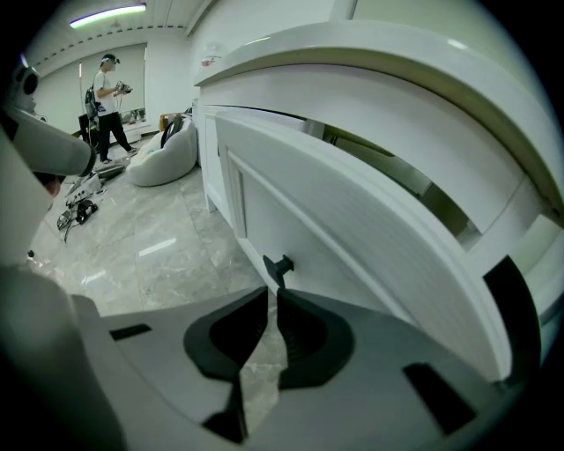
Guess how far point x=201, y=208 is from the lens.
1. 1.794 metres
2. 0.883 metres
2
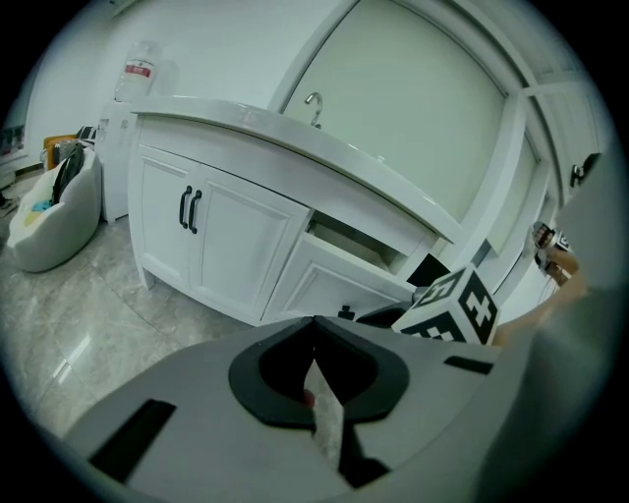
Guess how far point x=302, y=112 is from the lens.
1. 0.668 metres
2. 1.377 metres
1
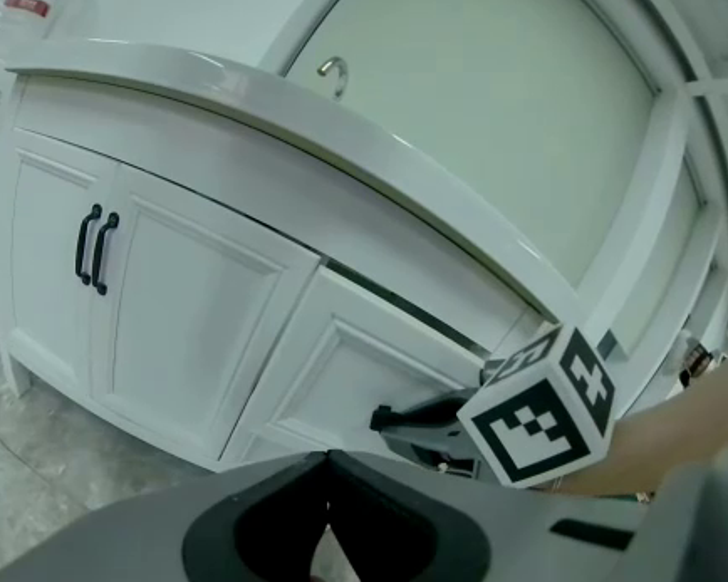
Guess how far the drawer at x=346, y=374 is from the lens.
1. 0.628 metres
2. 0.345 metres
2
